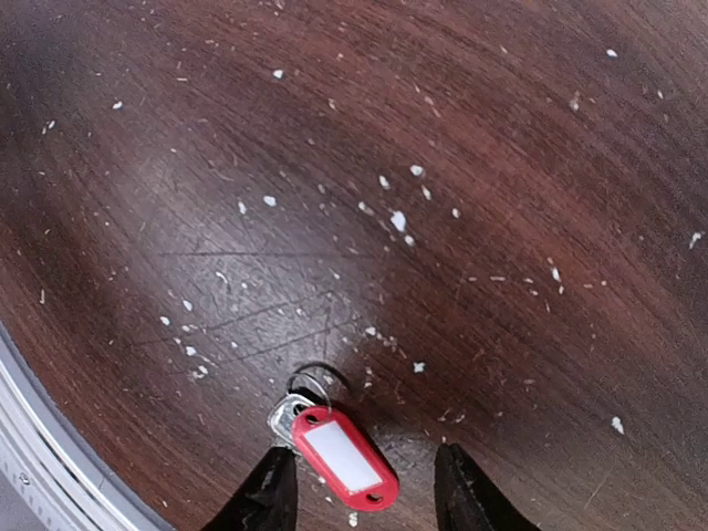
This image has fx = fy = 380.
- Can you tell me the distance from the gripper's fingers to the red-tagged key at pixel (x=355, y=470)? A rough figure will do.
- About 1 in.
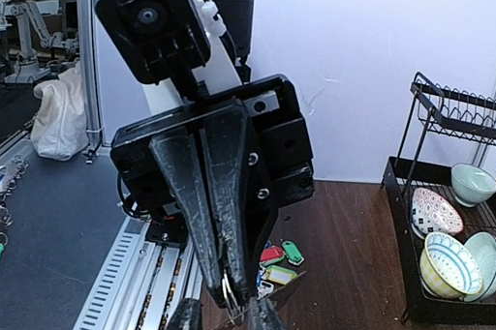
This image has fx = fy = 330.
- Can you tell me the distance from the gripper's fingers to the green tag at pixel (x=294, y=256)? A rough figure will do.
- About 17 in.
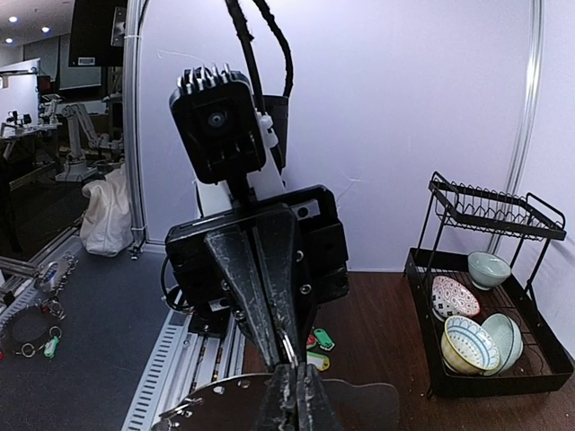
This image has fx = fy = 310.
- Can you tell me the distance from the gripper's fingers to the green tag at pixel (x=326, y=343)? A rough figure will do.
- About 18 in.
